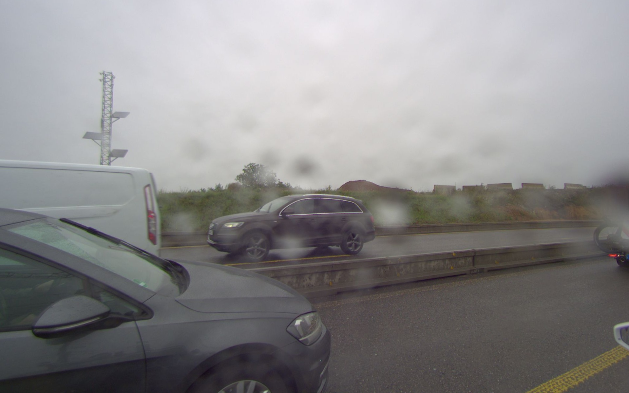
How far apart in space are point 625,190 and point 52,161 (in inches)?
2395

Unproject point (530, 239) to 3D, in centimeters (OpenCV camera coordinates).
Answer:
(533, 98, 804)

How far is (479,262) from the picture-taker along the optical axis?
24.2 ft

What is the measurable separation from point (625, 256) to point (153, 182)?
30.8 ft

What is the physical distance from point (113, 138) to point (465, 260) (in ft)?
22.7

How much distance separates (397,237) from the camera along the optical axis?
43.9ft

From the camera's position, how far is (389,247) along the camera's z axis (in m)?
10.3

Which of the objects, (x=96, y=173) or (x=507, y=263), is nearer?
(x=96, y=173)

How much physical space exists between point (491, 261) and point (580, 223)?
2114 mm

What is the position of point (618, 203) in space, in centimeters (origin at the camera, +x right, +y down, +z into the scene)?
(3969, 57, 4250)

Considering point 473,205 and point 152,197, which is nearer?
point 152,197

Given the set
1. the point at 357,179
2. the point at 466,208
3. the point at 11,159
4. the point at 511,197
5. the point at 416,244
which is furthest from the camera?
the point at 357,179

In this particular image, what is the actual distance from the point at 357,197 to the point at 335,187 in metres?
1.97

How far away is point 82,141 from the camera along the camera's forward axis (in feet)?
14.3

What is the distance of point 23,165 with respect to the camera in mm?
4140

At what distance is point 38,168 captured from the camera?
4114 mm

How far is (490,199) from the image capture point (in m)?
33.9

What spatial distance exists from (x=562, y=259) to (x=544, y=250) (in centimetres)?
77

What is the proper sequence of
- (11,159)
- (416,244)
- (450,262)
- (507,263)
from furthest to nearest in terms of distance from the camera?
(416,244) > (507,263) > (450,262) > (11,159)

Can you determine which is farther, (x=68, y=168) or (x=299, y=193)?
(x=299, y=193)

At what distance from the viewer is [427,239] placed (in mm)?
12641

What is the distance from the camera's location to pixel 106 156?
4.49 meters

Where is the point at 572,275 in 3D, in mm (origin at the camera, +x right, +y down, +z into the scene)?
(5751, 1657, 7264)
